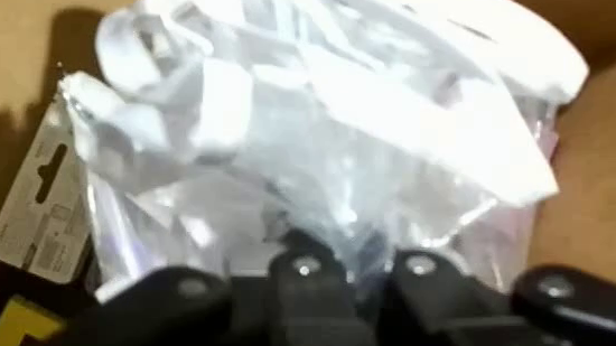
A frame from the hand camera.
Could you estimate how much farther pixel 10,205 is from the camera than pixel 236,328? Answer in cm.

Around 27.3 cm.

Could you estimate how much farther pixel 9,291 is from the camera than pixel 373,29? Answer in cm.

Around 23.9 cm.

Could you estimate how much farther pixel 574,37 is from the camera than pixel 270,296? Answer in cm.

Around 31.6 cm.

Camera distance of pixel 315,231? Answer in cm.

Around 14.7 cm.

